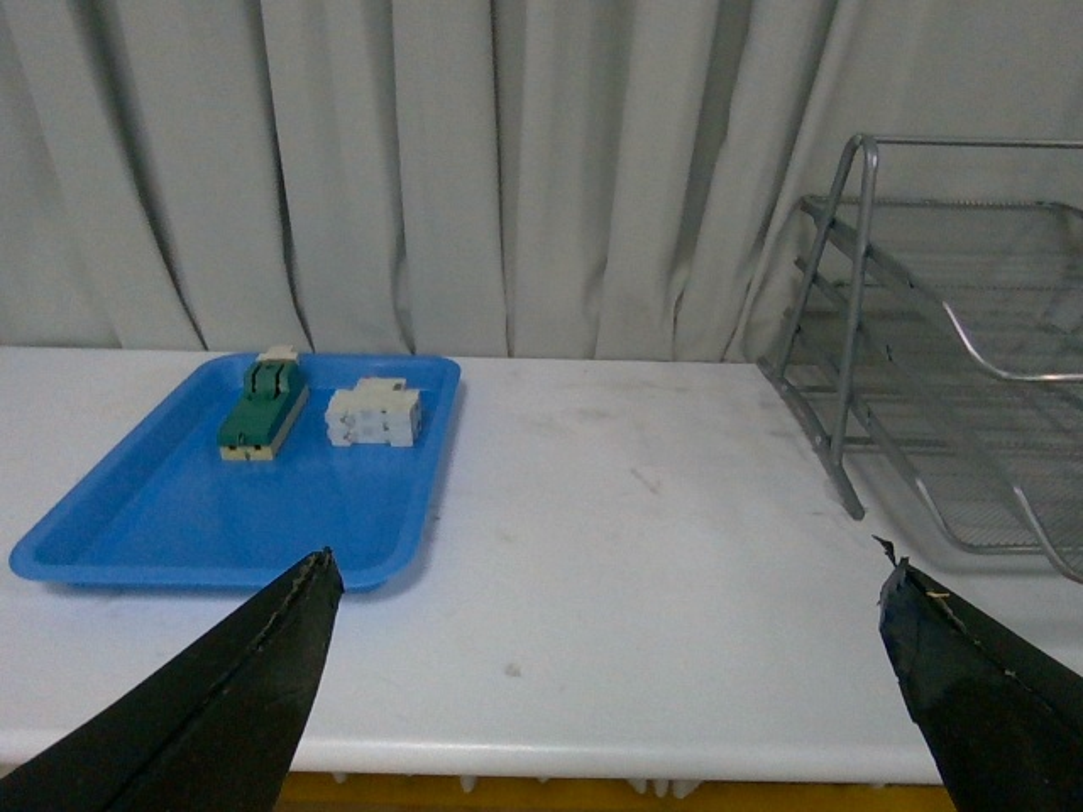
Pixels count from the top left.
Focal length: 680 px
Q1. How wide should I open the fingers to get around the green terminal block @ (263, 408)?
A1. 5.4 cm

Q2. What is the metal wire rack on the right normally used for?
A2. Holding or storing items

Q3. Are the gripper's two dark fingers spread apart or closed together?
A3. Spread apart

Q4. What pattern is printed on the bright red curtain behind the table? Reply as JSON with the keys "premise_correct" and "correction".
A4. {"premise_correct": false, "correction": "The curtain is plain pale grey, not bright red, and no printed pattern is visible on it."}

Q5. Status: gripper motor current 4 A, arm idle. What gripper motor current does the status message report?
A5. The reported gripper motor current is 4 A.

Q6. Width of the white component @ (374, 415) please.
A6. About 8.2 cm, judging by the image.

